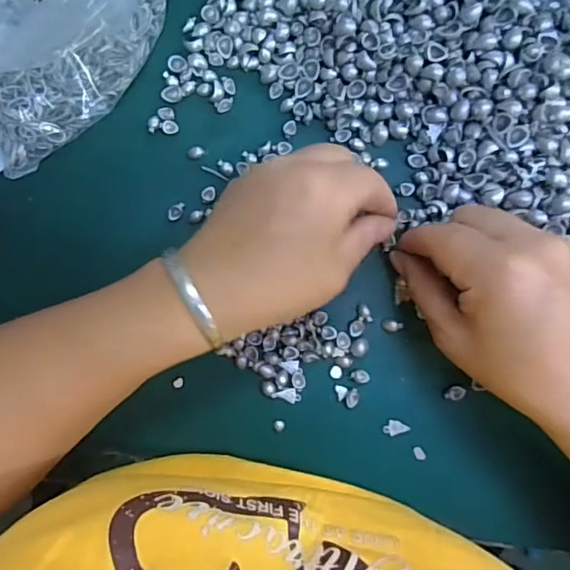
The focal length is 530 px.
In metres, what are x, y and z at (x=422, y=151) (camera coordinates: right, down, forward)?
(0.076, -0.079, 0.313)

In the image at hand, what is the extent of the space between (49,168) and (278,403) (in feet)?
0.635

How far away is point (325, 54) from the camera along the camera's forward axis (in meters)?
0.302

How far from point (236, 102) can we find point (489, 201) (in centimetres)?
15.3

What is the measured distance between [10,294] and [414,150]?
0.254 m

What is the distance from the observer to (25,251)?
0.300 m

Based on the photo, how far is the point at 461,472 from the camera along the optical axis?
322mm

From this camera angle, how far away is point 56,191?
29.9 centimetres

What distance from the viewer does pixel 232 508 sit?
22.4cm

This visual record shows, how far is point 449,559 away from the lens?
0.238 metres

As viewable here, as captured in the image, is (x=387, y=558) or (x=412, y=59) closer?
(x=387, y=558)

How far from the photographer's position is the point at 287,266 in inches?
9.07

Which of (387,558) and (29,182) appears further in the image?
(29,182)

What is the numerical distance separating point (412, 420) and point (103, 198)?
21.9 cm

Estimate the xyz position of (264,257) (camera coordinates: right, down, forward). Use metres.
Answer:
(-0.010, -0.013, 0.226)

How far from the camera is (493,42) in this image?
29.4 cm

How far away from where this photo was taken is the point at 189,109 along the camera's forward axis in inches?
11.87

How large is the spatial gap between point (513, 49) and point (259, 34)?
0.450ft

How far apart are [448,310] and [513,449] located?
101 mm

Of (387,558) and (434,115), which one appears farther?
(434,115)

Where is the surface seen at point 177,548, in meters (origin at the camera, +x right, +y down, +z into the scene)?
(-0.040, 0.094, 0.197)
